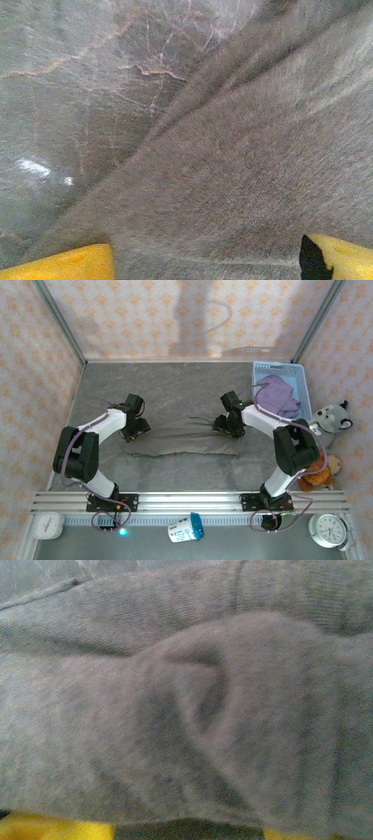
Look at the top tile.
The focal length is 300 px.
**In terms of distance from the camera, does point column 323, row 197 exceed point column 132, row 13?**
Yep.

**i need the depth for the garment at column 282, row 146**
4.3 inches.

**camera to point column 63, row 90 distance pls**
3.9 inches.

